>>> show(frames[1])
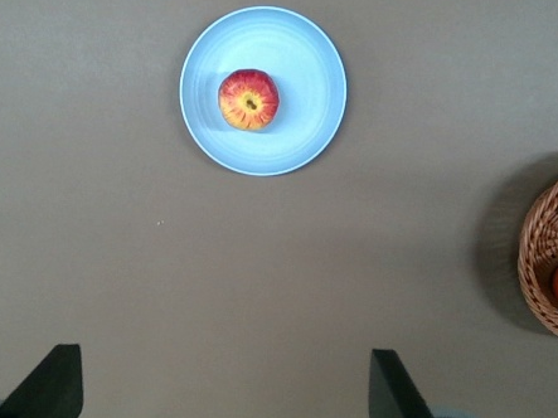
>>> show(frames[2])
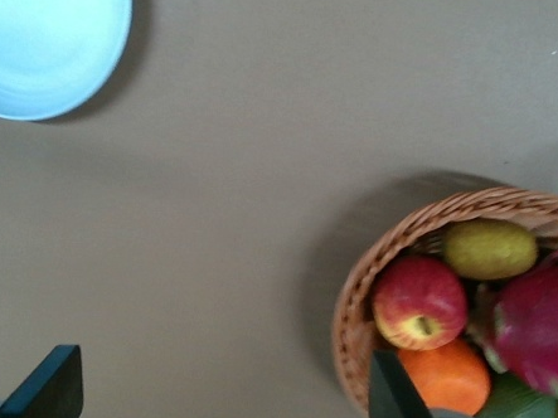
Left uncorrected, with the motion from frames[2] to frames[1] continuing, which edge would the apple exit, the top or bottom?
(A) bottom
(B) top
B
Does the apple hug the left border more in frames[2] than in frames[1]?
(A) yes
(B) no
B
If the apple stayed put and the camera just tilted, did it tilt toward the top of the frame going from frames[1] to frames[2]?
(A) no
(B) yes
B
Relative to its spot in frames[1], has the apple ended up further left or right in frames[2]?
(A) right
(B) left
A
